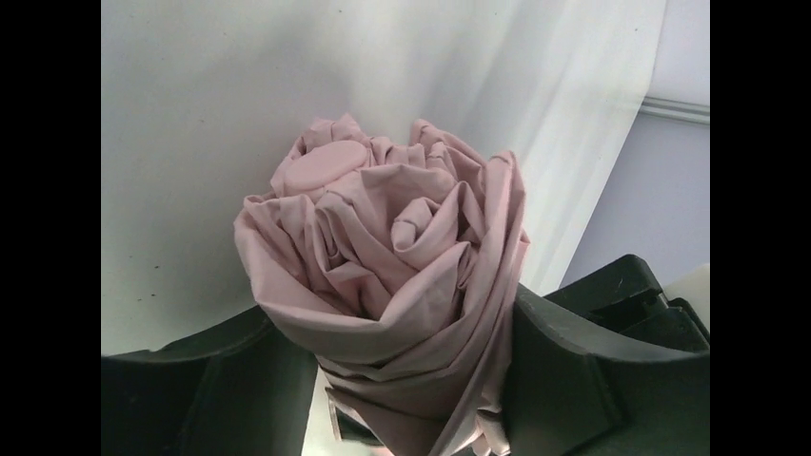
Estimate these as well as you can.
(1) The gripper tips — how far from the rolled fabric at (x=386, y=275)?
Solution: That's about 6.1cm.
